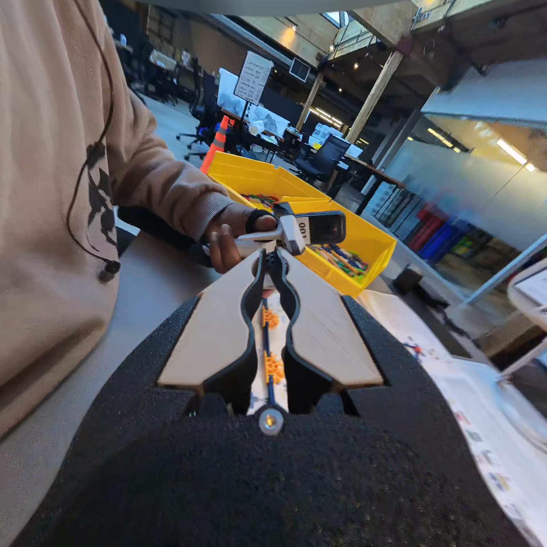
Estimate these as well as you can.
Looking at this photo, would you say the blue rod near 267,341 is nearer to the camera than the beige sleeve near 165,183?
yes
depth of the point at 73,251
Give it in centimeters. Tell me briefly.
About 19.5 centimeters from the camera.
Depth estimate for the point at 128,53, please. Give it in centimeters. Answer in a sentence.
It's roughly 336.6 centimeters from the lens.
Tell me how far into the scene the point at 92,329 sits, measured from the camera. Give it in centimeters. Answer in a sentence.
That's 19.0 centimeters.
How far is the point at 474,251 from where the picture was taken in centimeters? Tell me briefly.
409.2 centimeters from the camera.
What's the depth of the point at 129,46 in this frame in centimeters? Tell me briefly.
Somewhere near 341.4 centimeters.
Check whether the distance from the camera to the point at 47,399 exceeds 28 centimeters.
no
